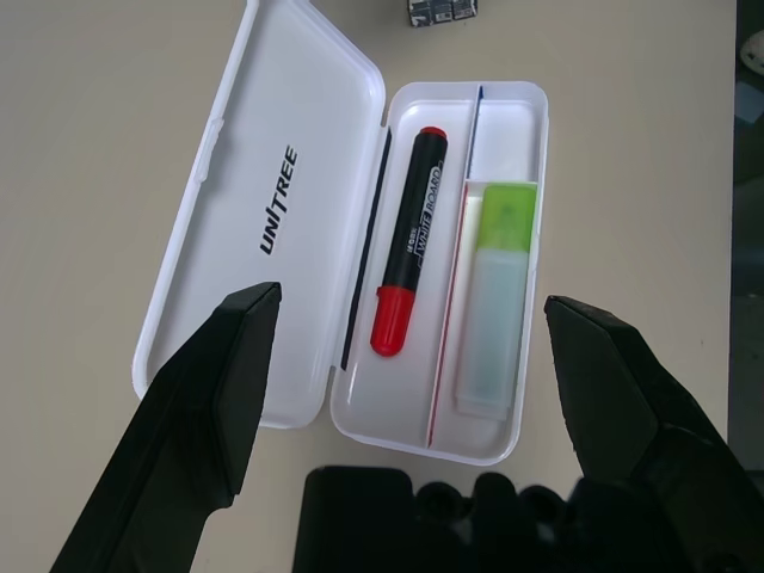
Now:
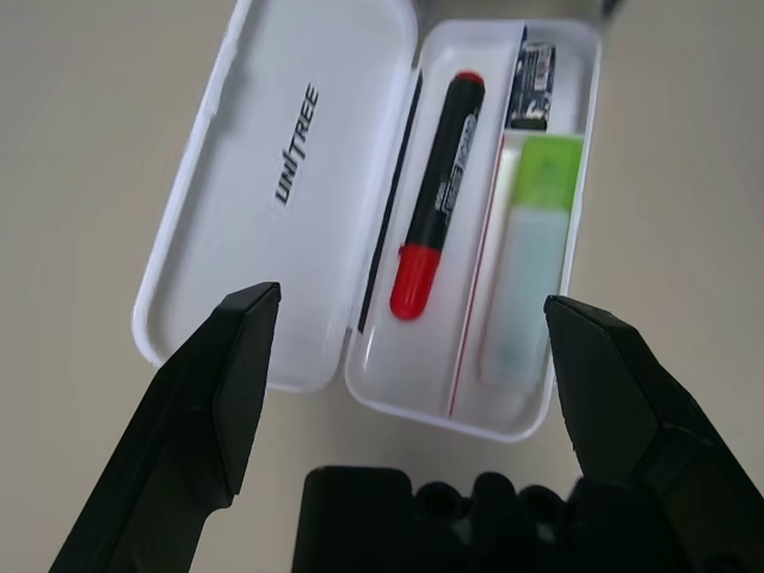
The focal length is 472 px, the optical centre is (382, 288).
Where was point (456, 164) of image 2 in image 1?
[425, 210]
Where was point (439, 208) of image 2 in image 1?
[412, 251]
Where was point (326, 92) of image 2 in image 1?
[304, 153]
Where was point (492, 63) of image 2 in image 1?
[453, 119]
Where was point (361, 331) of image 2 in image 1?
[344, 368]
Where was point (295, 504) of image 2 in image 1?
[287, 538]
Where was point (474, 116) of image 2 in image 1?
[439, 167]
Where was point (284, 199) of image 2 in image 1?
[269, 250]
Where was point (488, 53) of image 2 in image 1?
[449, 110]
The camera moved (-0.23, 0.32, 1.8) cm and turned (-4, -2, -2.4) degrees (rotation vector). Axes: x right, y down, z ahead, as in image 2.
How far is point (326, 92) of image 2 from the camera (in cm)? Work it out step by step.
Match in image 1: (304, 153)
Lens distortion: small
Without the rotation = (304, 153) rotated by (4, 2, 2.4) degrees = (326, 114)
Shift in y = 114 - 92 = 22 px
Pixels from centre = 114 - 288 = -174 px
Depth = (focal length × move down - pixels from centre × move ahead) / shift = (472 × 0.32 - (-174) × 1.8) / 22 = (151.04 - (-313.2)) / 22 = 464.24 / 22 = 21.1 cm
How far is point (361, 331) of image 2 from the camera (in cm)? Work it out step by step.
Match in image 1: (344, 368)
Lens distortion: small
Without the rotation = (344, 368) rotated by (4, 2, 2.4) degrees = (358, 333)
Shift in x = 358 - 361 = -3 px, too small to triangulate
Estimated depth ≈ 21.9 cm
